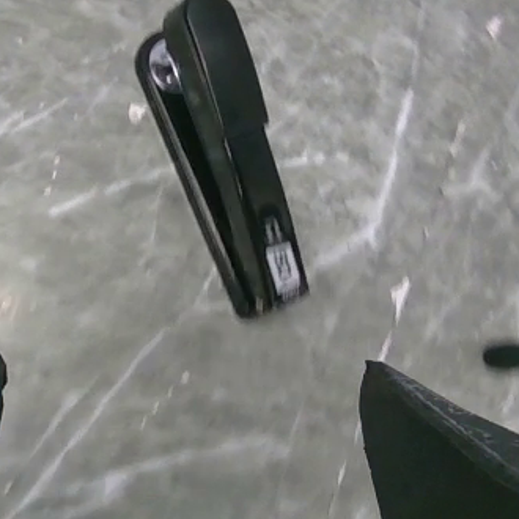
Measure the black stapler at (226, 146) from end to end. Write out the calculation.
Real size ~ 14.0 cm
Endpoints: (173, 8), (287, 303)
Size in pixels = sqrt((287 - 173)**2 + (303 - 8)**2) = 316 px
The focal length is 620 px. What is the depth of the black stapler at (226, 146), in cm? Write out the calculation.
Distance from the camera = focal length * real size / size in pixels = 620 * 14.0 / 316 = 27.5 cm
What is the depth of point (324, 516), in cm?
32.0
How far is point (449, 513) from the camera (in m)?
0.09
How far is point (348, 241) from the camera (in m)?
0.34
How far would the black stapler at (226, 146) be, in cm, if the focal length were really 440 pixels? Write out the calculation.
Distance from the camera = focal length * real size / size in pixels = 440 * 14.0 / 316 = 19.5 cm
